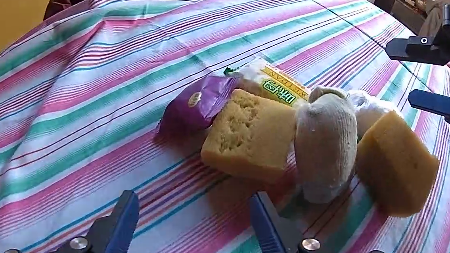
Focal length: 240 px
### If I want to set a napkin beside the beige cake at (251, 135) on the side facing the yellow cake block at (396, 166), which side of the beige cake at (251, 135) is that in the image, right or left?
Right

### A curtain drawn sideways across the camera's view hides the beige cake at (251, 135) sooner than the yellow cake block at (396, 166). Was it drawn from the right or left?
Left

